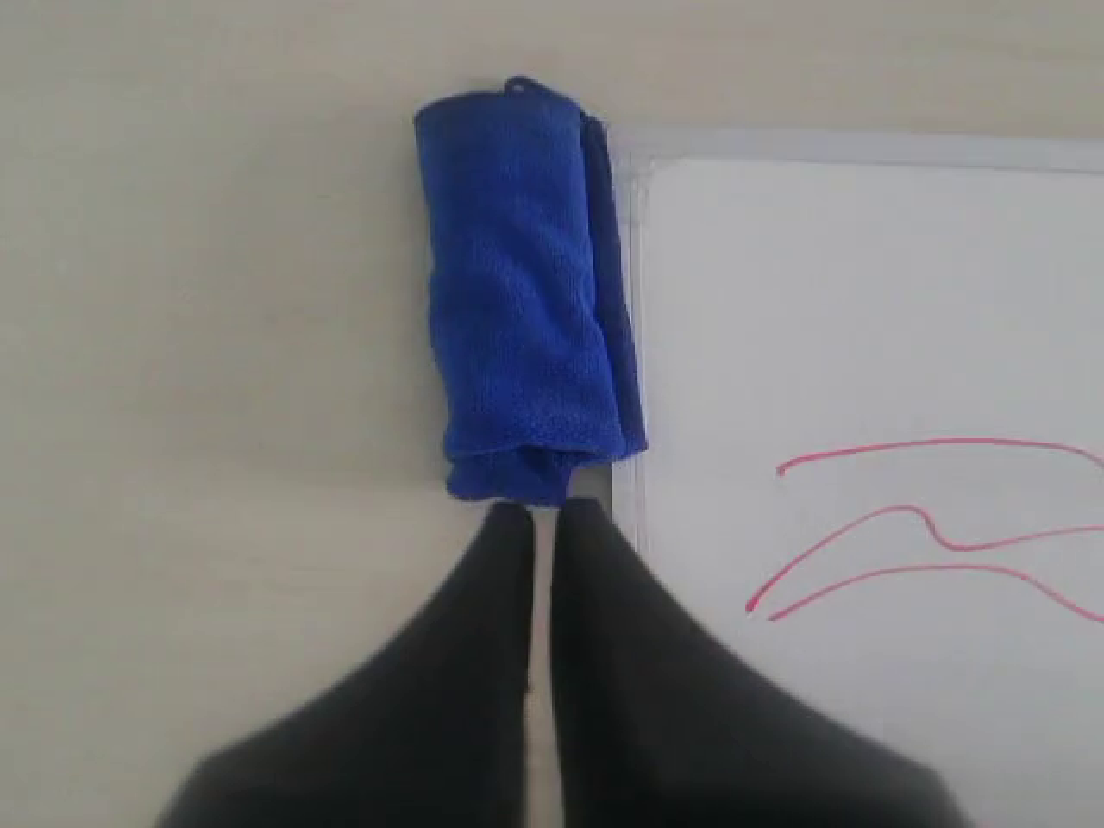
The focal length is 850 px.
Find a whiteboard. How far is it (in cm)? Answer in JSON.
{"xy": [861, 311], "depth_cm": 35.9}
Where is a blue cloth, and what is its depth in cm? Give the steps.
Position in the image: (520, 292)
Endpoints: (502, 86), (552, 506)
Span in the image = sqrt((552 - 502)^2 + (506 - 86)^2) = 423 px
Real span: about 16.1 cm
Distance = focal length * real span / span in the image = 850 * 16.1 / 423 = 32.4 cm
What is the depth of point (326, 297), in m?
0.343
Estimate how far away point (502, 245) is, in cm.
31.2
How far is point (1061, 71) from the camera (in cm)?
39.6
